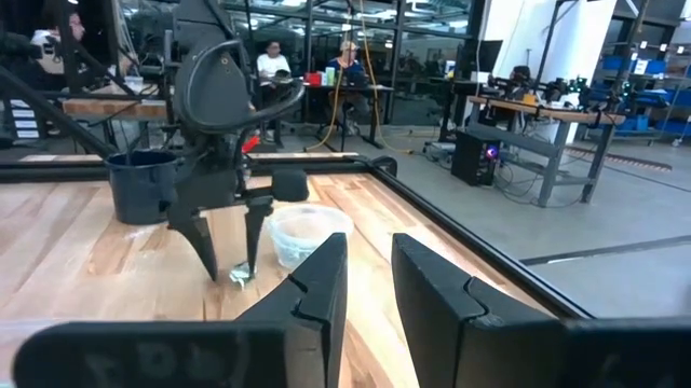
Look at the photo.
Q: At what distance from the camera does the desk near 370,88 appear in feet? Answer "n/a" if you can't see it.
A: 11.8ft.
Q: Is pixel 94,207 less than 0.9ft from the camera? (Y/N)
A: N.
